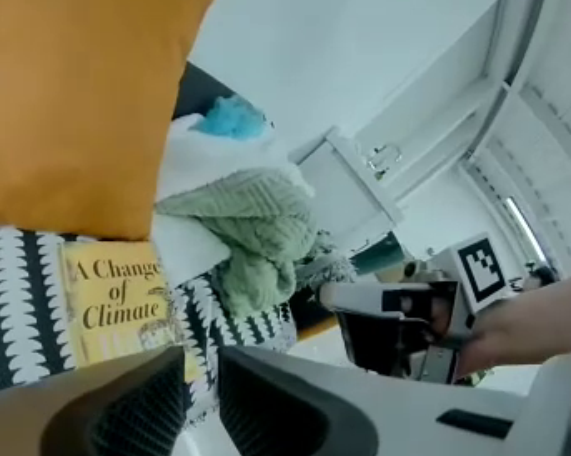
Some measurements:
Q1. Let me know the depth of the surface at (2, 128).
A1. 14.6 centimeters.

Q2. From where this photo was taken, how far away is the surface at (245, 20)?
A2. 49.2 centimeters.

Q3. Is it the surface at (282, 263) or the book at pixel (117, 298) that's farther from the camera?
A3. The surface at (282, 263).

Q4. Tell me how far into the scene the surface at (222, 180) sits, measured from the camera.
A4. 43.3 centimeters.

